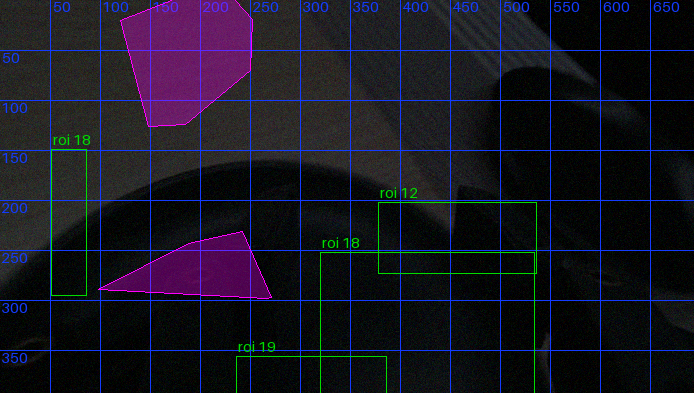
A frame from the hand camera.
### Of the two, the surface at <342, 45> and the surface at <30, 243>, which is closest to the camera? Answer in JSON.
{"estimate": "surface at <30, 243>"}

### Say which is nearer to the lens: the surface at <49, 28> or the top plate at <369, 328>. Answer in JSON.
{"estimate": "top plate at <369, 328>"}

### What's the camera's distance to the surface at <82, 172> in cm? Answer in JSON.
{"estimate_cm": 17.9}

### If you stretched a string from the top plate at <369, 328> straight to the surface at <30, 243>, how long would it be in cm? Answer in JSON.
{"estimate_cm": 15.6}

